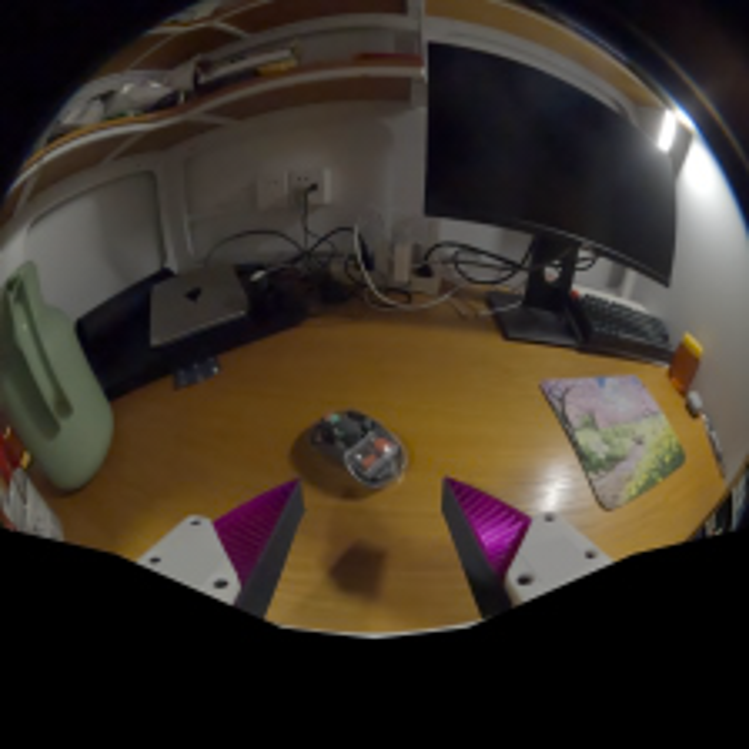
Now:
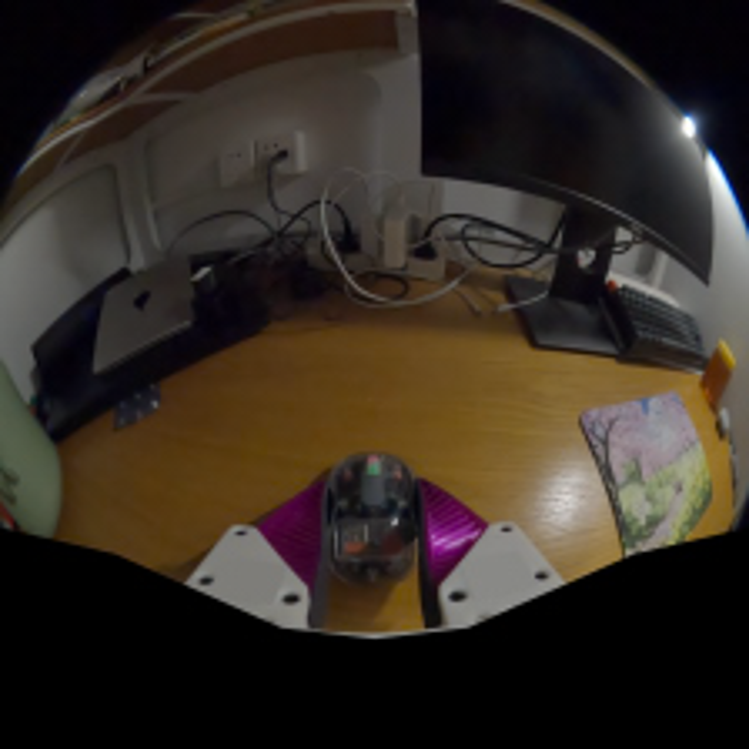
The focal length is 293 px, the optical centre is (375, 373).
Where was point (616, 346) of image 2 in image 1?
[577, 340]
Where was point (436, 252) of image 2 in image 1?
[433, 272]
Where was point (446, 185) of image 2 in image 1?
[442, 222]
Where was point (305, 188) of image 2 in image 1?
[328, 217]
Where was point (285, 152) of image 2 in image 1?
[315, 185]
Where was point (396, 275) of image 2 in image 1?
[401, 289]
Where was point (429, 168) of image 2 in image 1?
[431, 208]
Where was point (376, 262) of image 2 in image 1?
[386, 278]
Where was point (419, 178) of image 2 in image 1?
[422, 217]
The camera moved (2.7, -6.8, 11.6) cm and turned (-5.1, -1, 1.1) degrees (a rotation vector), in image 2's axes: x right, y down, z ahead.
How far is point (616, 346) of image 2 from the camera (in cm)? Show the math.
Same point in image 1: (577, 340)
Lens distortion: too large to triangulate
Estimated depth ≈ 31.6 cm
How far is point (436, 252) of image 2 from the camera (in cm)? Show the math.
Same point in image 1: (433, 272)
Lens distortion: too large to triangulate
Estimated depth ≈ 44.4 cm
